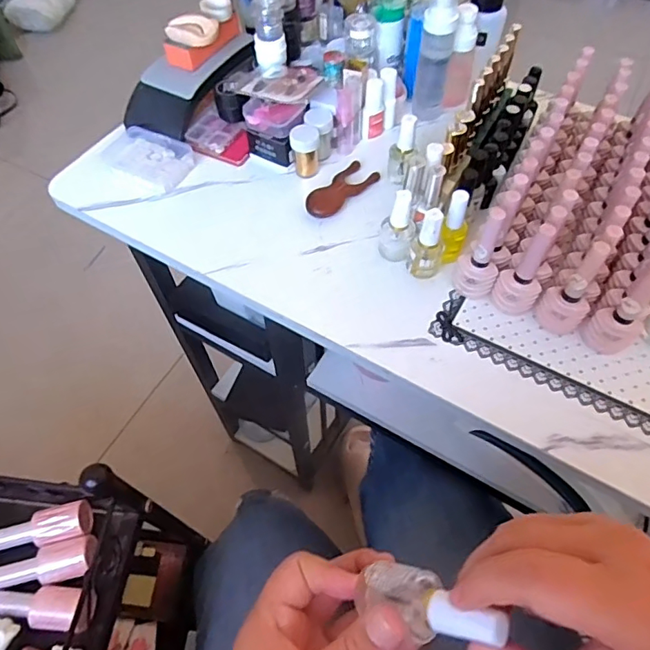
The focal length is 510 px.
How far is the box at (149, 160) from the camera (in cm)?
56.9
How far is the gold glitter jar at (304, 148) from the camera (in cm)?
54.8
